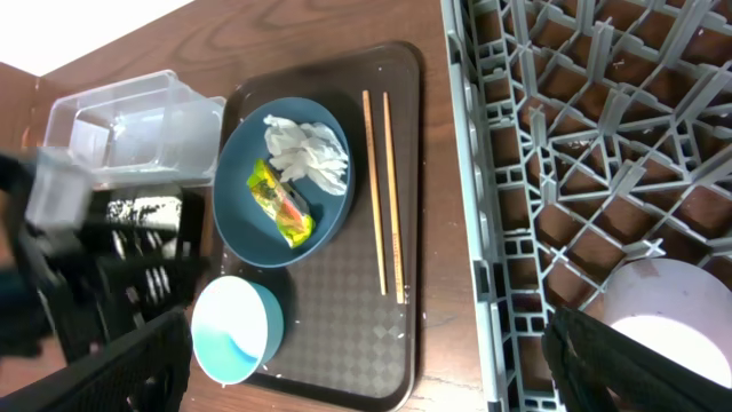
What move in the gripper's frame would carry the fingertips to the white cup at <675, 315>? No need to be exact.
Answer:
17 centimeters to the right, 7 centimeters down, 9 centimeters forward
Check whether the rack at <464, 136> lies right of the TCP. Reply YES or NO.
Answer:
YES
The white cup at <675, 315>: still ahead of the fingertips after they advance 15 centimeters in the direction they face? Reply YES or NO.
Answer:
NO
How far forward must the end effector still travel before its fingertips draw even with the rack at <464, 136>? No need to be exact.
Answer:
21 centimeters
